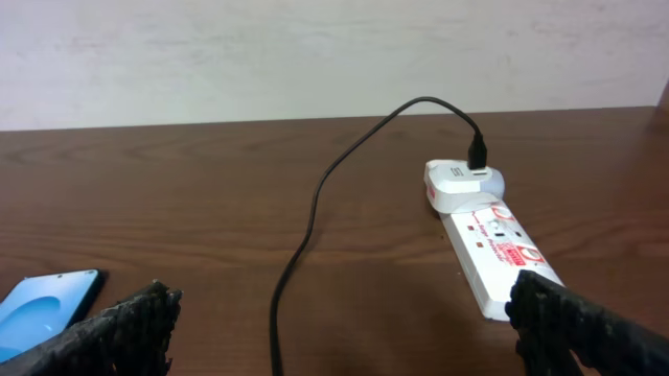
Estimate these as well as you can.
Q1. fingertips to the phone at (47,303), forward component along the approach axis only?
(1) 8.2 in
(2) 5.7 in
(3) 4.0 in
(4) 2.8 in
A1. 2

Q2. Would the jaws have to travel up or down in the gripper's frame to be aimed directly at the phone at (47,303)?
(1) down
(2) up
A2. 1

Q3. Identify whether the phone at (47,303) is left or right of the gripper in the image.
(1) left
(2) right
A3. 1

